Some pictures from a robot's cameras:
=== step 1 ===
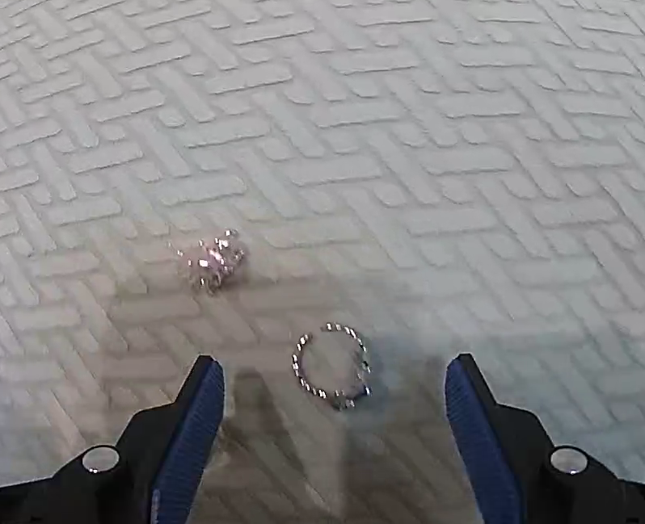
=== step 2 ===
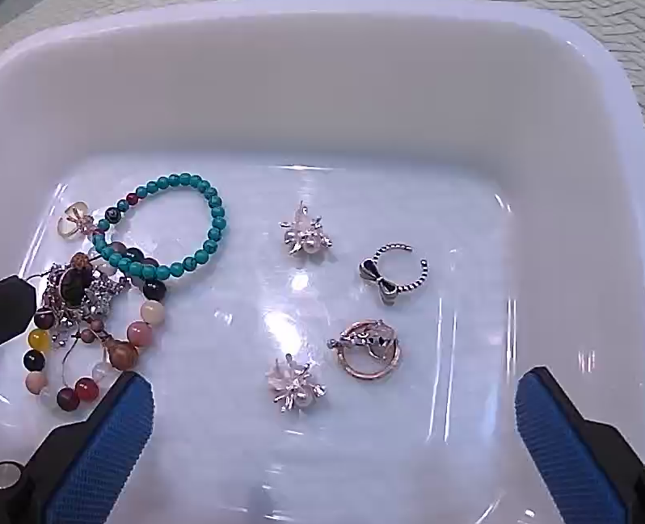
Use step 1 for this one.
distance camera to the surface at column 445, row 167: 13.6 centimetres
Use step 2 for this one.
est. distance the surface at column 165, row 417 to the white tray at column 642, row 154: 17.5 centimetres
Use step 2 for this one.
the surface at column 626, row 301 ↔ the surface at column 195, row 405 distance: 14.0 centimetres
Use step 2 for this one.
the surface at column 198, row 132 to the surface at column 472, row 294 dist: 13.5 centimetres
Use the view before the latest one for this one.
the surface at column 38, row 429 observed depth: 13.5 centimetres
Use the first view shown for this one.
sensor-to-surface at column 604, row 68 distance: 13.4 centimetres
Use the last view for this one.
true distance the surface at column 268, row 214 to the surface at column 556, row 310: 11.7 centimetres
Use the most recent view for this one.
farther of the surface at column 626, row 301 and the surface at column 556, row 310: The surface at column 556, row 310
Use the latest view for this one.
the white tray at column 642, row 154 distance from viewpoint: 11.6 centimetres
